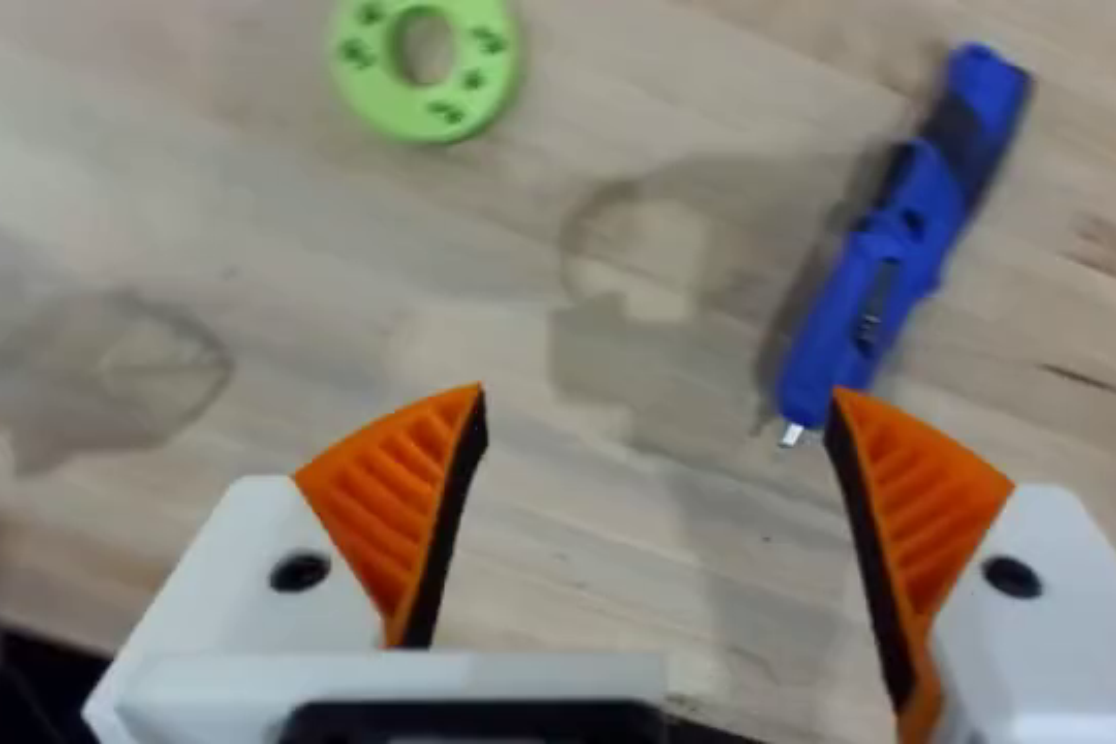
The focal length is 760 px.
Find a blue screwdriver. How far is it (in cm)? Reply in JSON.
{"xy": [945, 162], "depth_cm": 35.7}
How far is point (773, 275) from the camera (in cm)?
40.4
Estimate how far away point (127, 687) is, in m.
0.097
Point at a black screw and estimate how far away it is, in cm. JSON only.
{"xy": [302, 569], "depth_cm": 12.0}
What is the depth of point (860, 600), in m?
0.445
